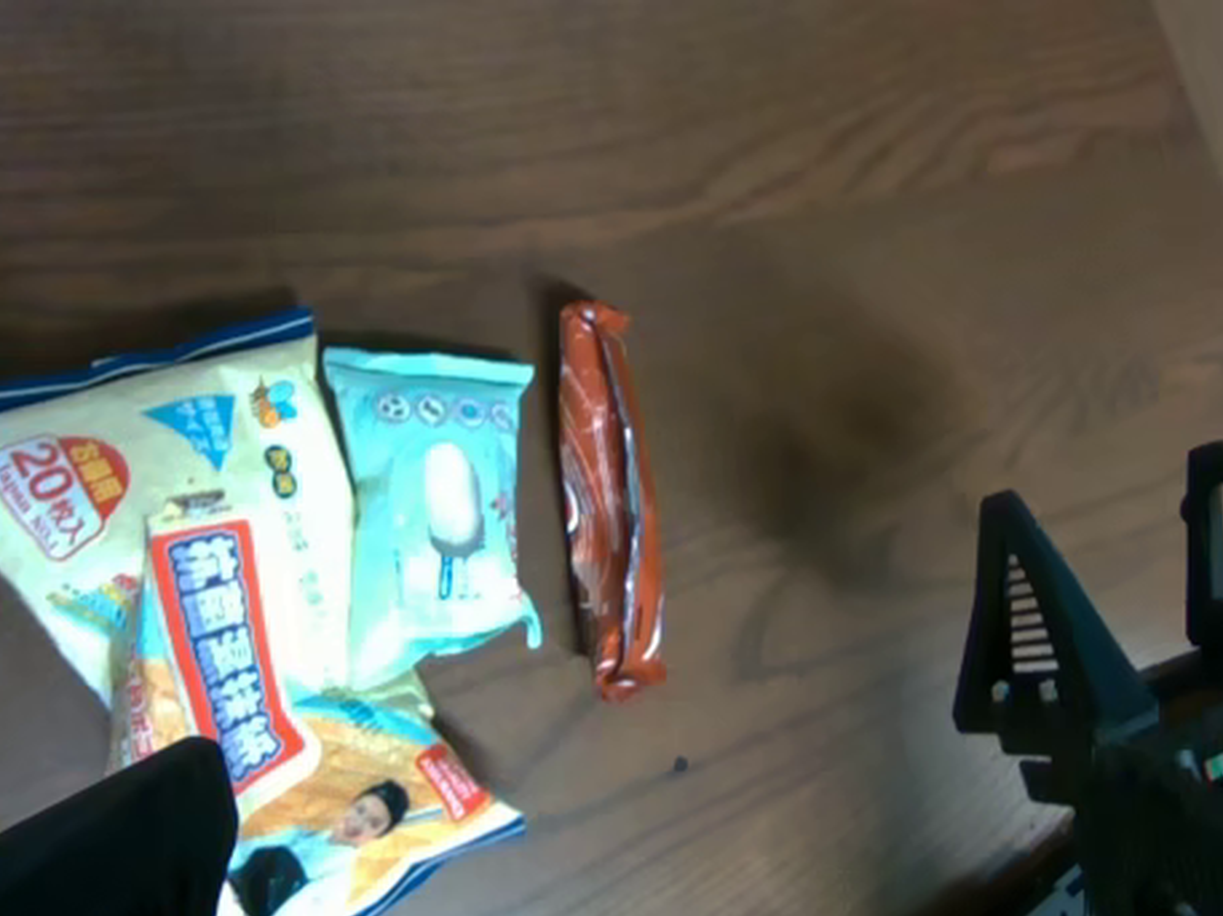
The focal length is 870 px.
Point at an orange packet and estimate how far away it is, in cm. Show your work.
Pixel: (606, 486)
Endpoints: (587, 300), (631, 694)
Size in the image = √((631 − 587)² + (694 − 300)²) = 396 px
Real size ≈ 17.1 cm
Distance from the camera = focal length × real size ÷ size in the image = 870 × 17.1 ÷ 396 = 37.6 cm
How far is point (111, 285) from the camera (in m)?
0.319
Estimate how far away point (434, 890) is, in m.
0.335
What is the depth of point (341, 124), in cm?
36.7
